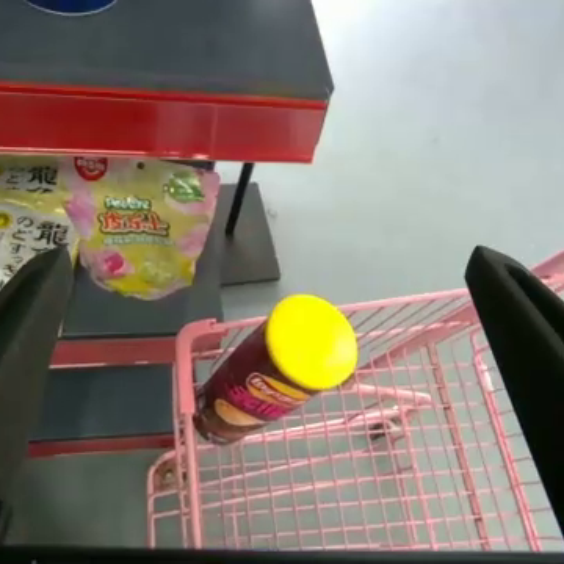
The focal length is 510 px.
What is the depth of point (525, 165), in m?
1.654
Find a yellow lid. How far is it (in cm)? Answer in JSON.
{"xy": [310, 331], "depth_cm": 33.3}
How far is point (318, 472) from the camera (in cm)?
109.7
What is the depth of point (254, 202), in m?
1.378
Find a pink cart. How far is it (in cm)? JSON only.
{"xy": [390, 469], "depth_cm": 114.5}
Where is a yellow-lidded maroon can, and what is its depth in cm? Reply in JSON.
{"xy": [293, 361], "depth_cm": 32.5}
